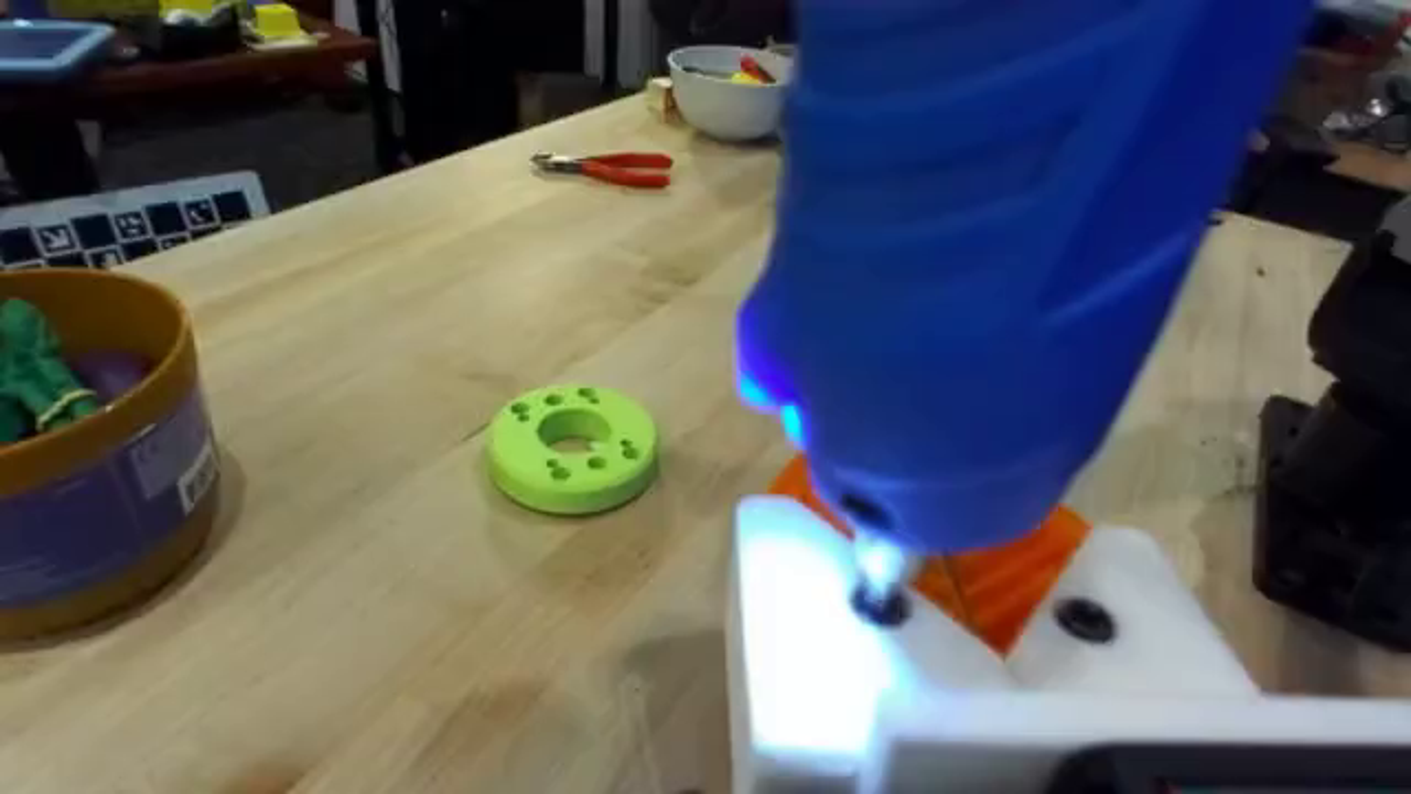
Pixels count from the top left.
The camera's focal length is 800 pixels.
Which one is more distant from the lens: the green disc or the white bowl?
The white bowl
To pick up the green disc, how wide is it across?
8.4cm
